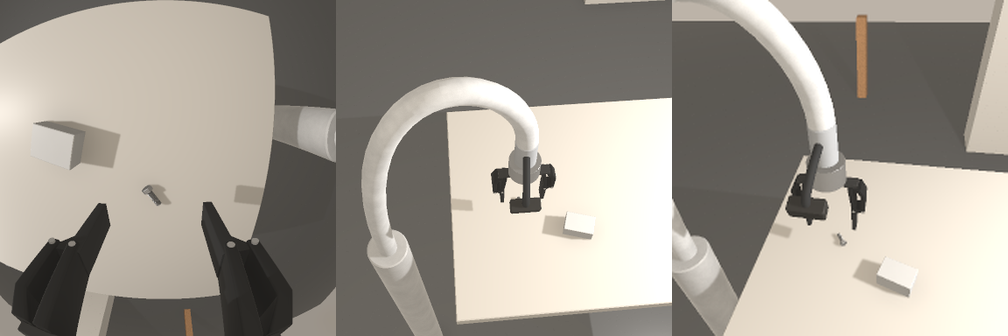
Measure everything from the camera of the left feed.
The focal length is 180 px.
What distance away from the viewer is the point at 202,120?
0.204 m

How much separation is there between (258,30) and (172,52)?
0.126 metres

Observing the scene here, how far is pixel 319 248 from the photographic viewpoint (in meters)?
1.630

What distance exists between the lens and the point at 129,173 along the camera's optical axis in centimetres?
22.4

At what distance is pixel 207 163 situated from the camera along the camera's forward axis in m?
0.221

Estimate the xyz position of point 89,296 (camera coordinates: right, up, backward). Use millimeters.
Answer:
(-793, -1326, -1363)

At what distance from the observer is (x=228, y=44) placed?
0.566 feet

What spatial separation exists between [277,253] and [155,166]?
2.067 metres

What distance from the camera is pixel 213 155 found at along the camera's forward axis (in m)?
0.218

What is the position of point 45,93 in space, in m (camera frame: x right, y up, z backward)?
(-0.165, 0.100, -0.185)

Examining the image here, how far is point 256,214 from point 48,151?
1.009ft

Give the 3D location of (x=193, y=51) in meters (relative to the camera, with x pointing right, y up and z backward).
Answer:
(0.031, 0.138, -0.176)

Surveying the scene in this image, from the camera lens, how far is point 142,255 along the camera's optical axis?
0.271 metres

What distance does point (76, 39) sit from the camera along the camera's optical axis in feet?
0.539

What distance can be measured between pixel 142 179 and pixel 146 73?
0.428 feet

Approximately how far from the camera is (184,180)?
0.747 feet

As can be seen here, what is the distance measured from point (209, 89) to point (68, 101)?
177mm

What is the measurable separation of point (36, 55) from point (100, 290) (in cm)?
45.8
